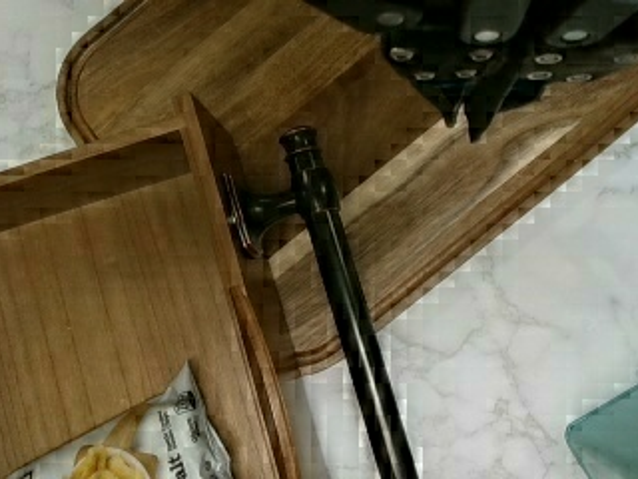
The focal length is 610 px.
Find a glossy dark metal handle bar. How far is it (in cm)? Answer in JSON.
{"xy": [312, 184], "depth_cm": 37.5}
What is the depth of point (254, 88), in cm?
46.0
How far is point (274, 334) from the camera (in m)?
0.379
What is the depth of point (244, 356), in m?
0.338
